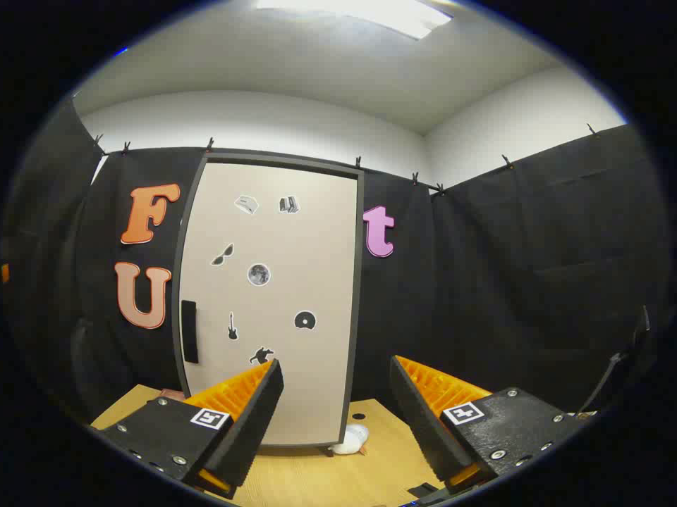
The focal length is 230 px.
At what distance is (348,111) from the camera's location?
155.1cm

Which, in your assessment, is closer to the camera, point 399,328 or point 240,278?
point 240,278

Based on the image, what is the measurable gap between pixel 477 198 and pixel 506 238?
0.258 m

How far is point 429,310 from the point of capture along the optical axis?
990mm

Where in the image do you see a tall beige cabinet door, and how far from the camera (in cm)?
(277, 296), 44.2 cm

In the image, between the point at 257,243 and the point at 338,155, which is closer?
the point at 257,243

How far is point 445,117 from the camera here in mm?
1417

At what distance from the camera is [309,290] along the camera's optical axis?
464mm

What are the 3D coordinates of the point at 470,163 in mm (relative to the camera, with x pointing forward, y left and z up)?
(1174, -852, 662)

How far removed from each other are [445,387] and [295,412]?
0.498m

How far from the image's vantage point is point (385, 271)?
4.077 ft

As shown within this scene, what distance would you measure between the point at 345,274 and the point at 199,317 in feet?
1.096

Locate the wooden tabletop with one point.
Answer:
(309, 479)

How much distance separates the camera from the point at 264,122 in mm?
1290

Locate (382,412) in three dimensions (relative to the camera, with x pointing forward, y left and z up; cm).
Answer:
(81.9, -22.2, -87.2)

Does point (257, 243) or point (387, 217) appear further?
point (387, 217)

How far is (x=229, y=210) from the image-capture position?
43.5 cm

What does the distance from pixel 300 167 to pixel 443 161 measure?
138.9cm

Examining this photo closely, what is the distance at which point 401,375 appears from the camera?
11.8 cm
